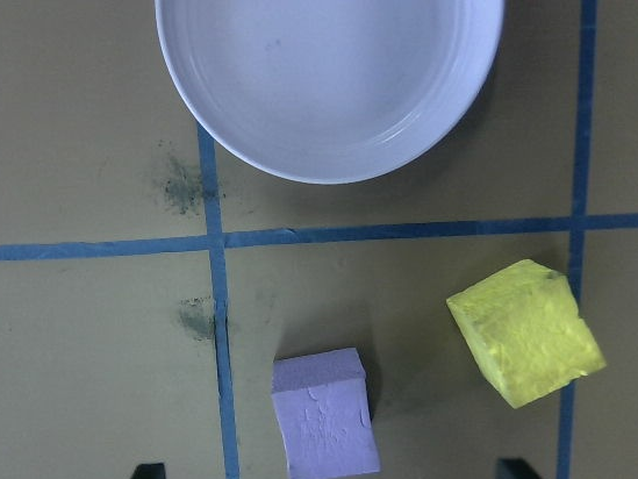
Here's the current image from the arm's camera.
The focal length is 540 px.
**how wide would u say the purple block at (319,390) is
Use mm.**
53

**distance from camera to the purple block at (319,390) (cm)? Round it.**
32

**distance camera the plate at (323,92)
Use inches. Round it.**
13

